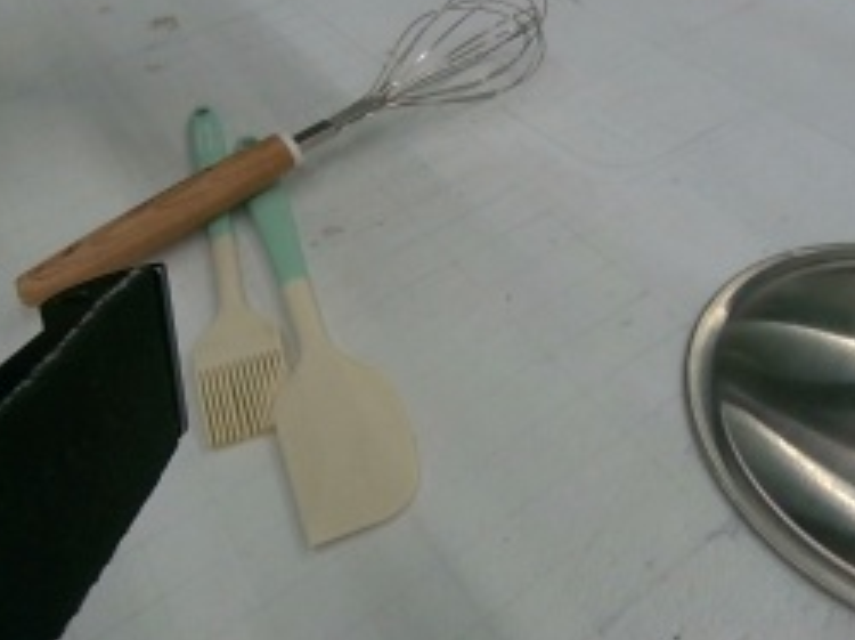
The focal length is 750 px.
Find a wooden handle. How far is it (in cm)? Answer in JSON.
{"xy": [227, 183], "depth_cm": 31.0}
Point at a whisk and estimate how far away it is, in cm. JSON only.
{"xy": [470, 49], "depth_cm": 41.5}
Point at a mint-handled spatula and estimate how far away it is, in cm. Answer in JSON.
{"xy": [343, 422], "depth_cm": 24.7}
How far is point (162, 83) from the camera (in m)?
0.413
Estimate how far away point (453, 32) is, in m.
0.429
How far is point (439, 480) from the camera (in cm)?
23.1
